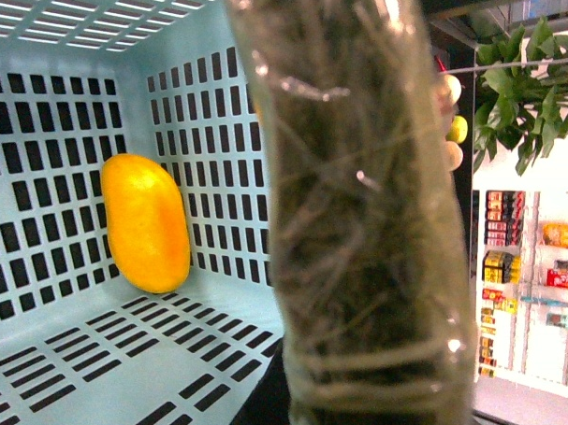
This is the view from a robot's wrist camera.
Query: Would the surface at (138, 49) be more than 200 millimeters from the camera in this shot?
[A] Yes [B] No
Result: A
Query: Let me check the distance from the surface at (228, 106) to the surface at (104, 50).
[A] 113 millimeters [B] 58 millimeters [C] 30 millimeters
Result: A
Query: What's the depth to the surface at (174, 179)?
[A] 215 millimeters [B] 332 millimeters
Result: B
